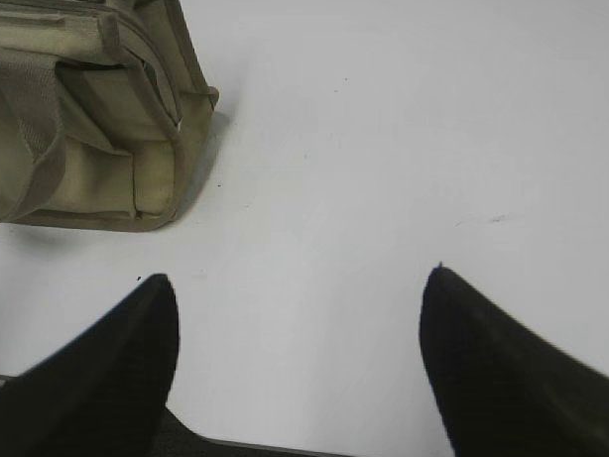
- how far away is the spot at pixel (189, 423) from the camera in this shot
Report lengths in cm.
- 32 centimeters
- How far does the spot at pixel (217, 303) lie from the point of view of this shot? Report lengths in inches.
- 14 inches
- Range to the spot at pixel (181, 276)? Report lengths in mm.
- 376 millimeters
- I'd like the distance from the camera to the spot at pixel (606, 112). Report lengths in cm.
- 44 centimeters
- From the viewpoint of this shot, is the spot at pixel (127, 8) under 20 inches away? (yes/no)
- yes
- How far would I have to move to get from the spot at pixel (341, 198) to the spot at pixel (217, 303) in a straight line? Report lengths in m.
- 0.13 meters
